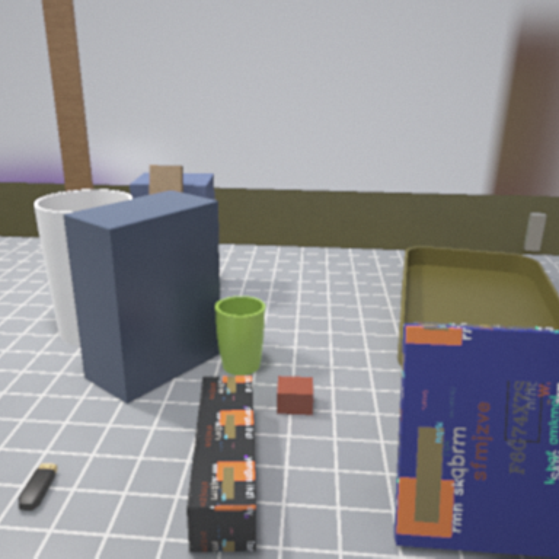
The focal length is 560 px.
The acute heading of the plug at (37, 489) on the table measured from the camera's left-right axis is 89 deg.
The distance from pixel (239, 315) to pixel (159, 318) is 105mm.
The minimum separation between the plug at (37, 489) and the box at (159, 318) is 105mm.
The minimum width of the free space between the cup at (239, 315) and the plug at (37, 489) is 207mm.
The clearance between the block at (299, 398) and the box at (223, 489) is 24mm.
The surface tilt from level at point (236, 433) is 0 deg.
